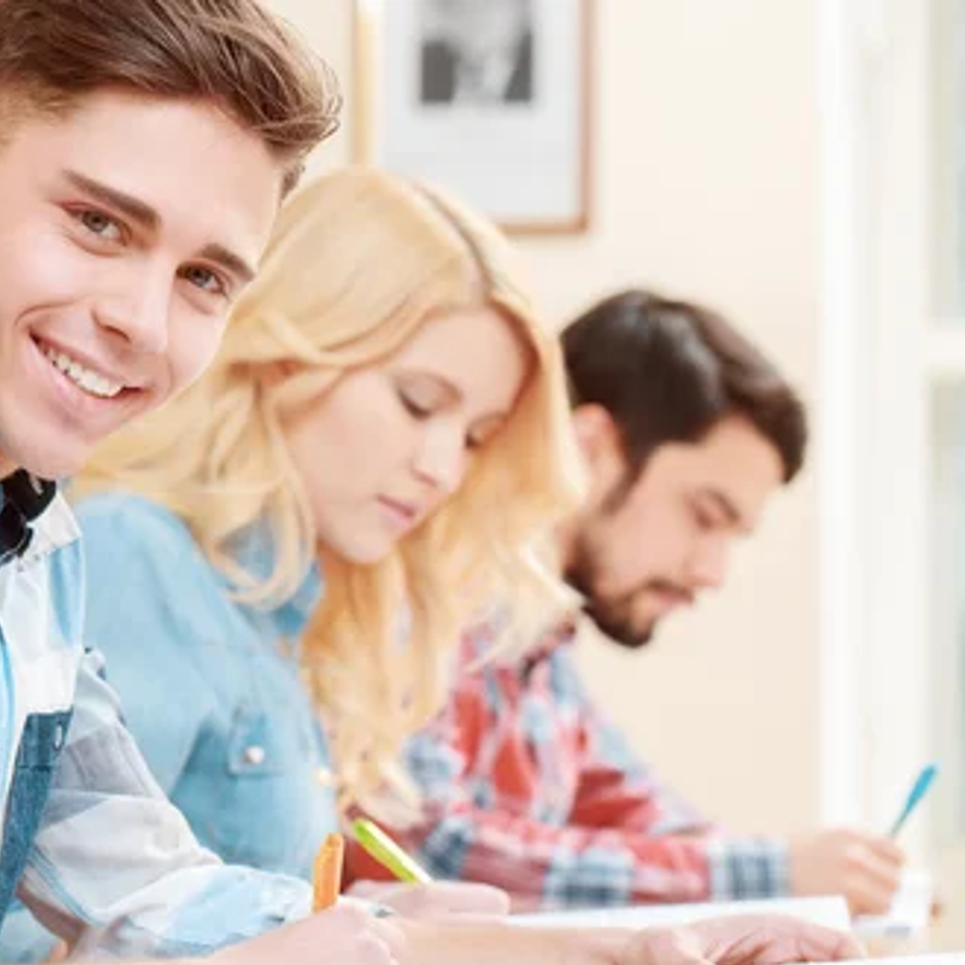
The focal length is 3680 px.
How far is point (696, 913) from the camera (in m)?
2.061
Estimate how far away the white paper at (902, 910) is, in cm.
245.3
